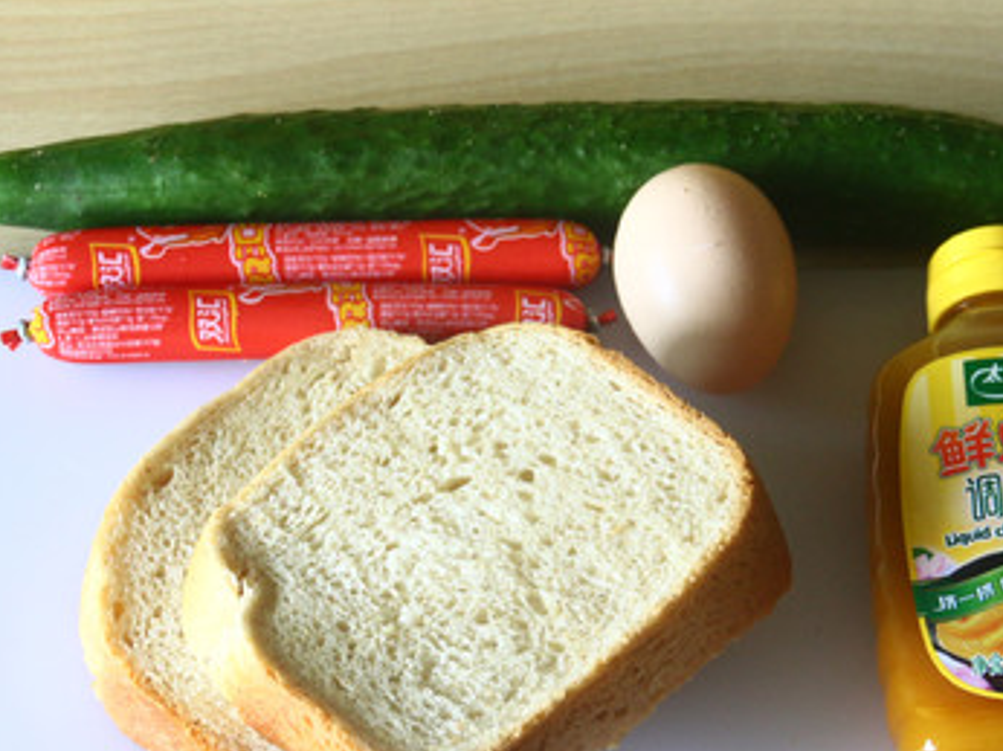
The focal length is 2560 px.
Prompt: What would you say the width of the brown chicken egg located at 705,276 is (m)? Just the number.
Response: 0.043

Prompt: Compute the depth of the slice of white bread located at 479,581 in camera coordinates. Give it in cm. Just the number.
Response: 58.2

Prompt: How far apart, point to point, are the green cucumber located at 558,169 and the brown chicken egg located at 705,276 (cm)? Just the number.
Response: 6.3

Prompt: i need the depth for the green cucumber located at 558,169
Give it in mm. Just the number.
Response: 649

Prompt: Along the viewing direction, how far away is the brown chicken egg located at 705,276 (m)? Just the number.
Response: 0.606

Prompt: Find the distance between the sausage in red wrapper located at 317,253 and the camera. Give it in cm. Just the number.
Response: 65.0

